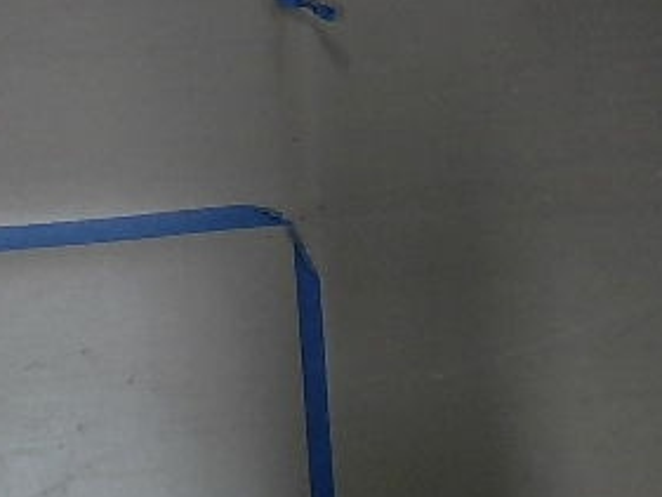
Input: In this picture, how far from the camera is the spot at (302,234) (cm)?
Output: 46 cm.
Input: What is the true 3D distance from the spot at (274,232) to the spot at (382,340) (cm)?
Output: 6 cm.
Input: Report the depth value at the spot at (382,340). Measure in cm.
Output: 46 cm.
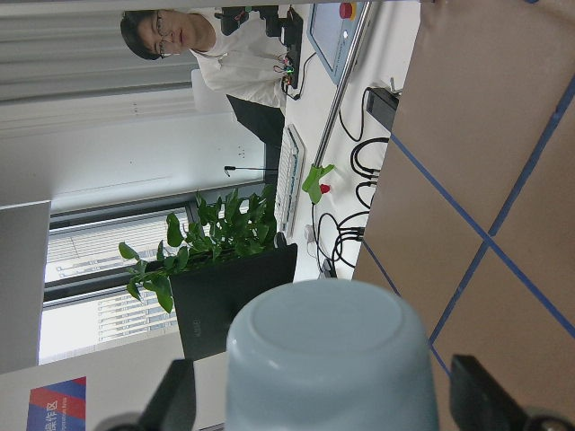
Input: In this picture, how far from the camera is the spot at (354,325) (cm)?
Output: 12 cm.
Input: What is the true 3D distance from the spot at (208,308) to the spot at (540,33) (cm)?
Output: 92 cm.
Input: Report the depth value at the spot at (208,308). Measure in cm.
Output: 108 cm.
